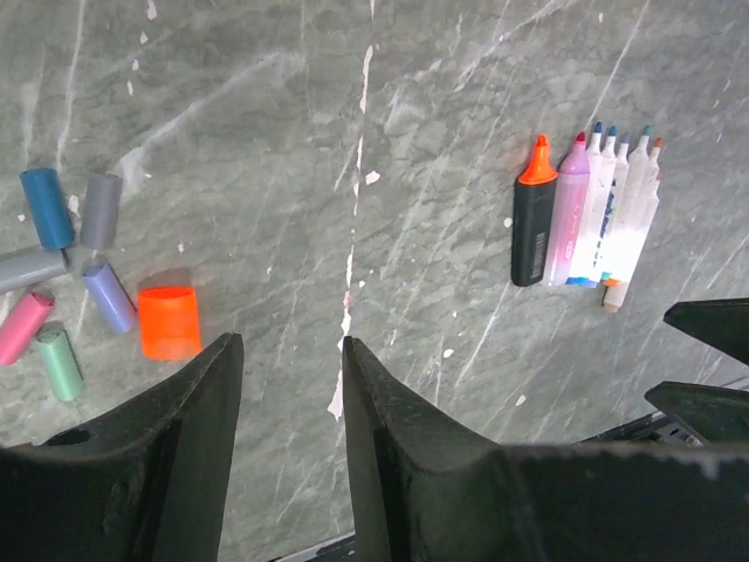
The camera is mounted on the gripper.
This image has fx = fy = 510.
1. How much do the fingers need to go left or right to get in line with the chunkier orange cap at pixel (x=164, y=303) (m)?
left: 0.060 metres
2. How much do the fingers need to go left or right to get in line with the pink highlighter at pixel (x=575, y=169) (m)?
right: 0.171 metres
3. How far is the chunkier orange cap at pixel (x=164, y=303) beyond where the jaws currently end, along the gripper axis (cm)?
5.2 centimetres
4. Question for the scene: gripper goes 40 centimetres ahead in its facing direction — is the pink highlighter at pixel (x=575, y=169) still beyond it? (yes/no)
no
